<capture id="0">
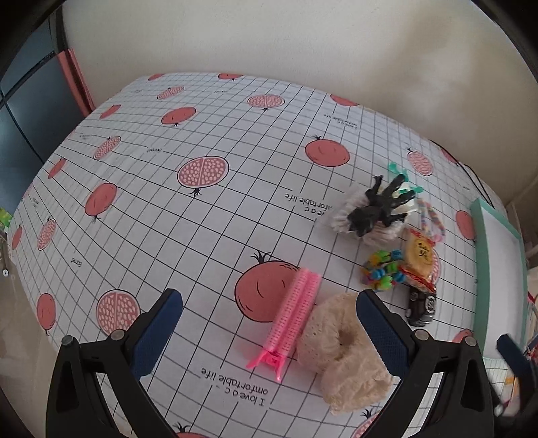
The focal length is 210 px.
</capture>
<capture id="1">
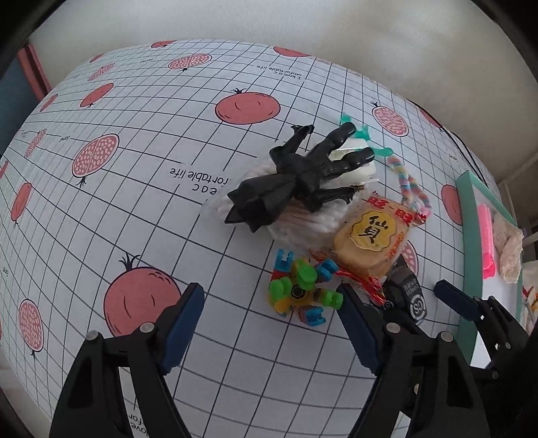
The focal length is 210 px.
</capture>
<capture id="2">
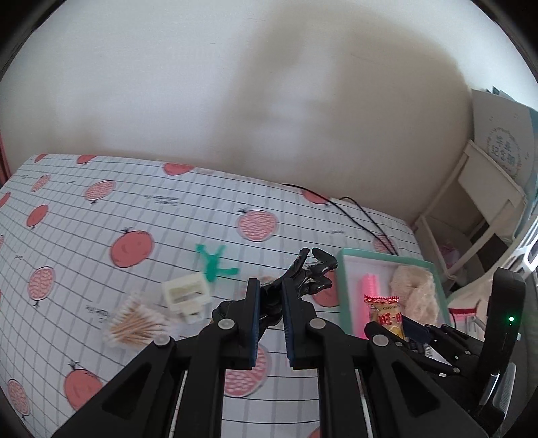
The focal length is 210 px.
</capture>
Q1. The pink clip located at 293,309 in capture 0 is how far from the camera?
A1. roughly 0.153 m

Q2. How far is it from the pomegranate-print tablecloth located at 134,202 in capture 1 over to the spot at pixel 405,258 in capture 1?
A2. roughly 0.220 m

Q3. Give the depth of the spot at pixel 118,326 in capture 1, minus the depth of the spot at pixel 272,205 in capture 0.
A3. -0.123 m

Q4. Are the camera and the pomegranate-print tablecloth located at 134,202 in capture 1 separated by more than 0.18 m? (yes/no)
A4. no

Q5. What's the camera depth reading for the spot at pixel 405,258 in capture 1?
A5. roughly 0.142 m

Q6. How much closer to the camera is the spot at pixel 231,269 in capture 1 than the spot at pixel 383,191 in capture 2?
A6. 0.278 m

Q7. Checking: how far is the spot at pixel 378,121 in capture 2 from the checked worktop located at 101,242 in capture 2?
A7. roughly 0.504 m

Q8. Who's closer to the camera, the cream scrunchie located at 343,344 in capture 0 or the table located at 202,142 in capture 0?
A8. the cream scrunchie

